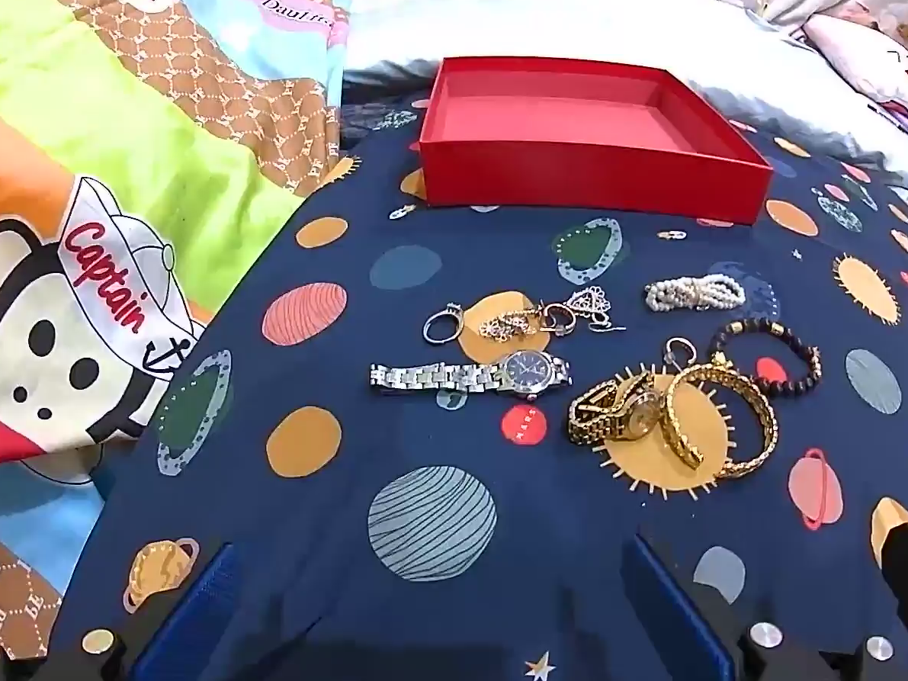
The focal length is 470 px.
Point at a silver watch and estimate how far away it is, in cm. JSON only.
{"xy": [524, 374], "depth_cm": 20.1}
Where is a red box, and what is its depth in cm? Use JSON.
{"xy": [532, 157], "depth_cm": 25.1}
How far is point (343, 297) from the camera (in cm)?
24.9
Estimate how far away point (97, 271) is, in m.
0.237
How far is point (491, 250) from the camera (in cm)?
25.9
